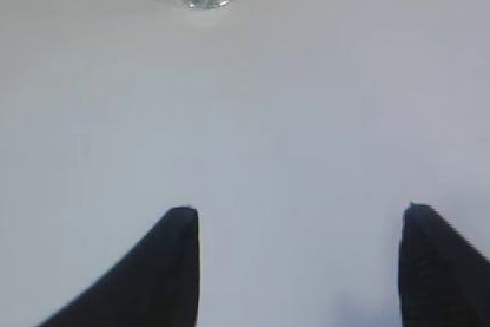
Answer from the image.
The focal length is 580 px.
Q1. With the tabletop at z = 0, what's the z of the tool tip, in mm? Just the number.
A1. 213

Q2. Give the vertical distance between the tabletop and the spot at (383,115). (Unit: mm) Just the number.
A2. 0

